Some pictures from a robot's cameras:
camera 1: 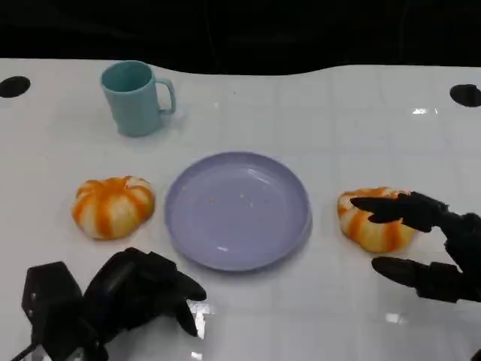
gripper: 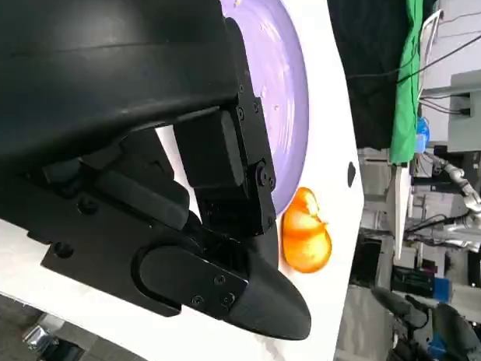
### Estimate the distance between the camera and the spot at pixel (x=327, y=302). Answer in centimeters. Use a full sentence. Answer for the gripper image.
Along the camera's viewing axis, the spot at pixel (x=327, y=302) is 54.2 cm out.

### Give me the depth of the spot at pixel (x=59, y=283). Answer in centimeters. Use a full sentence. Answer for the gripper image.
The photo places the spot at pixel (x=59, y=283) at a depth of 15.1 cm.

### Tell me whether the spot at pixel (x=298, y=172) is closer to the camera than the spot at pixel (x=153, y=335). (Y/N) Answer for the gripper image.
N

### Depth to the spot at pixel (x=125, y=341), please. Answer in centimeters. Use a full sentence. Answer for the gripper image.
The estimated depth of the spot at pixel (x=125, y=341) from the camera is 18.5 cm.

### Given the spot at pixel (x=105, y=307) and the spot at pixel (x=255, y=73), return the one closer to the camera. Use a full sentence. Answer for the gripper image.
Measured from the camera, the closer of the spot at pixel (x=105, y=307) and the spot at pixel (x=255, y=73) is the spot at pixel (x=105, y=307).

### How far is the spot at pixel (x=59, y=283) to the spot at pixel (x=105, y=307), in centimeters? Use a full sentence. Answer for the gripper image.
The actual distance between the spot at pixel (x=59, y=283) and the spot at pixel (x=105, y=307) is close to 3.3 cm.

